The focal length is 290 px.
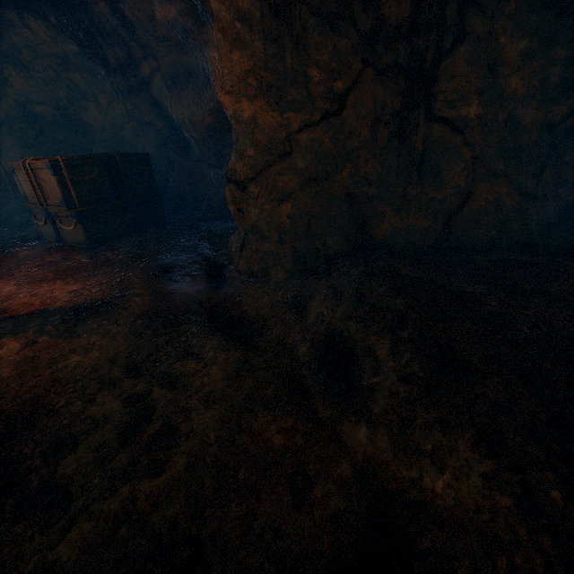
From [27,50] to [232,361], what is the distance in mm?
10949

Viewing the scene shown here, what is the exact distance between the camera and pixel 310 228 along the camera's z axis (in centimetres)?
380

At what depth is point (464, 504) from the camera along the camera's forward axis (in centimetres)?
137

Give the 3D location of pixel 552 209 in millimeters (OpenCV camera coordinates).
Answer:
(4942, -1447, 5352)

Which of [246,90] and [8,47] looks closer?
[246,90]

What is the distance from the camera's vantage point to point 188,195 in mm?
8984

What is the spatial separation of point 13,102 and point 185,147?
5.30 meters

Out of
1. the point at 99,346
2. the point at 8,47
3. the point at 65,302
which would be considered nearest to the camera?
the point at 99,346

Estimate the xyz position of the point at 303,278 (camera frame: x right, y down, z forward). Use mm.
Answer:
(202, -104, 3498)

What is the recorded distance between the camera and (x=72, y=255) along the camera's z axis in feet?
18.5

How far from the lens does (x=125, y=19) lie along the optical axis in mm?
6805

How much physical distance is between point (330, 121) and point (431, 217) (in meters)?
2.23

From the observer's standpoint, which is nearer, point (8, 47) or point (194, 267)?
point (194, 267)

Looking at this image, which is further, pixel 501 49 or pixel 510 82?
pixel 510 82

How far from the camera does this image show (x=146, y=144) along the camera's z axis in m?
9.45

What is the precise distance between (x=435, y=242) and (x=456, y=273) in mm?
1035

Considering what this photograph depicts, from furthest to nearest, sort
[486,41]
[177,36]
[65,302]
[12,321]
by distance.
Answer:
[177,36] → [486,41] → [65,302] → [12,321]

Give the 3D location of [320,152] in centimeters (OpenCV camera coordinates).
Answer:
(45, -181, 385)

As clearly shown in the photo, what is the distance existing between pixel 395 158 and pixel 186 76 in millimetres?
6562

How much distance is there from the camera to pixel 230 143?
7293 mm

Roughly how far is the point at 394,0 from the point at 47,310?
583 cm

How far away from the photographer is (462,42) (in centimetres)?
391

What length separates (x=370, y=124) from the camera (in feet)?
12.9
